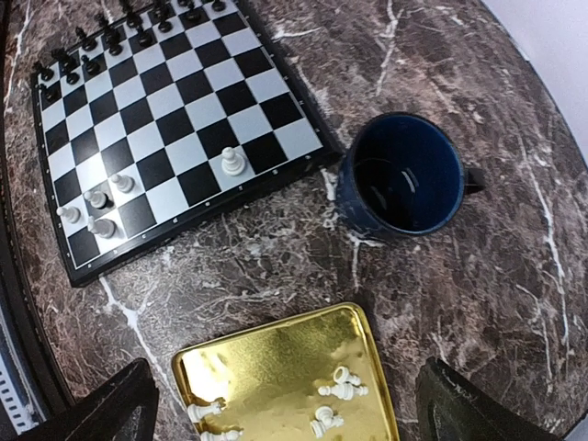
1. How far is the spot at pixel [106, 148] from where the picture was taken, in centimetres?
About 26.6 centimetres.
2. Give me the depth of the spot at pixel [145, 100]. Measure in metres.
About 0.275 metres.
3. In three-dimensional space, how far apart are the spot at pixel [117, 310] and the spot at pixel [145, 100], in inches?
About 8.0 inches.
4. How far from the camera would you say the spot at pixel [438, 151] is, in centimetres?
About 21.6 centimetres.
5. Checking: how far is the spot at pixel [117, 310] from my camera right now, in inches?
About 10.2 inches.
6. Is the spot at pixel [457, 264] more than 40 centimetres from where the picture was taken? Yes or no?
No.
